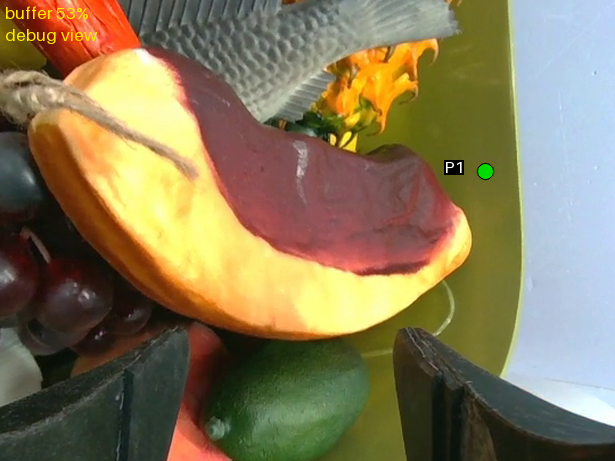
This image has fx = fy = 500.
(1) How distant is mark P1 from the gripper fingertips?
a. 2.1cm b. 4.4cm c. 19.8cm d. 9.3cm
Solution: c
